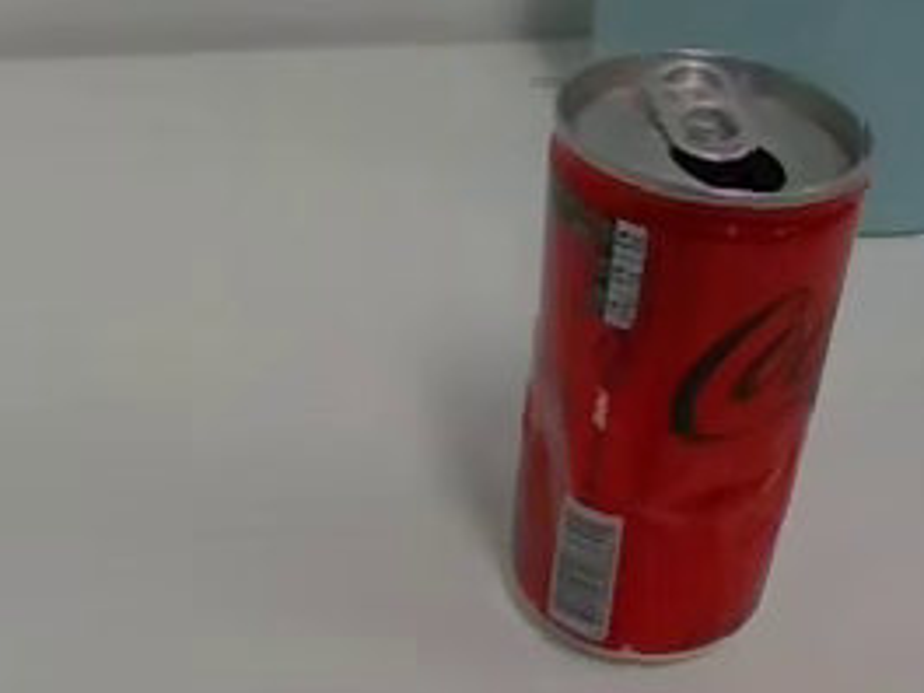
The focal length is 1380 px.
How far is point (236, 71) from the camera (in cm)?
46.3
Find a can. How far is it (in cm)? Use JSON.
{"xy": [691, 253], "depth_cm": 20.9}
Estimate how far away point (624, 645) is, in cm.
26.1
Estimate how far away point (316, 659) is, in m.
0.259
